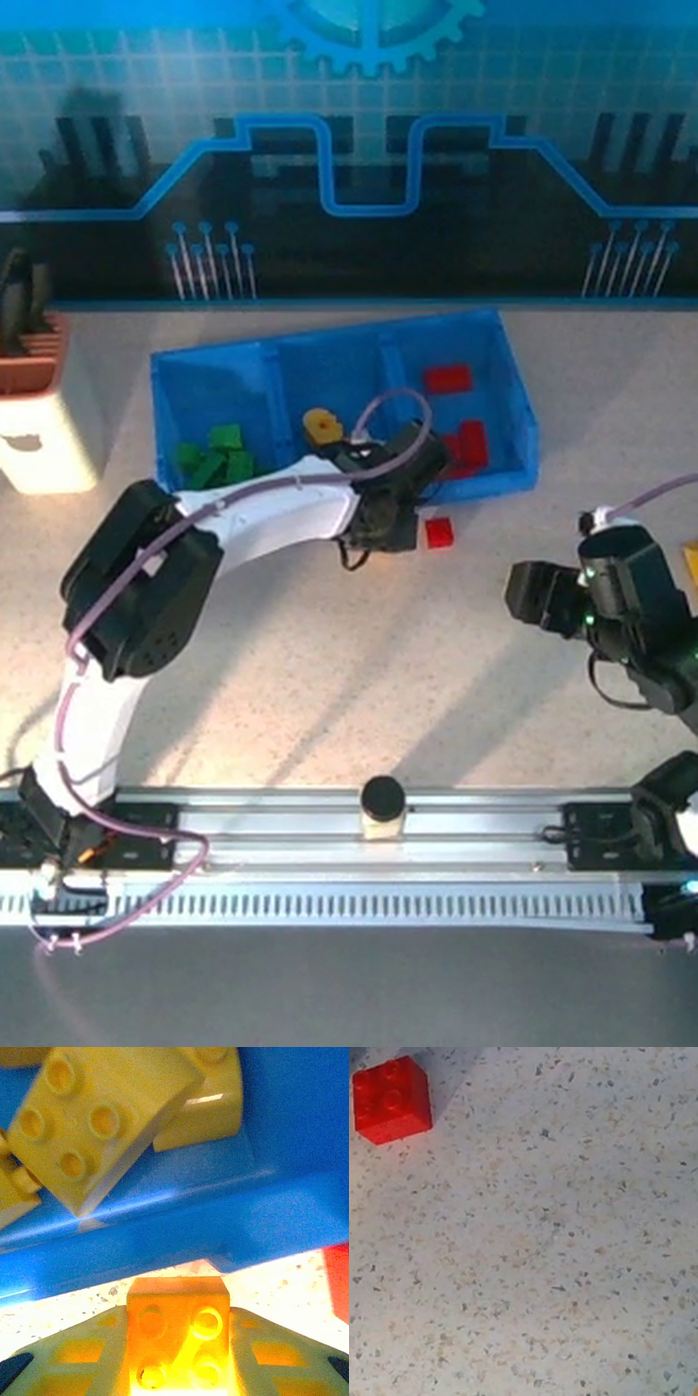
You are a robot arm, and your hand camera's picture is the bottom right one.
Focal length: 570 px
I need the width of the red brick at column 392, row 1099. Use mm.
36 mm
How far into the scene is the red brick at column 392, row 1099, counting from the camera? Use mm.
259 mm
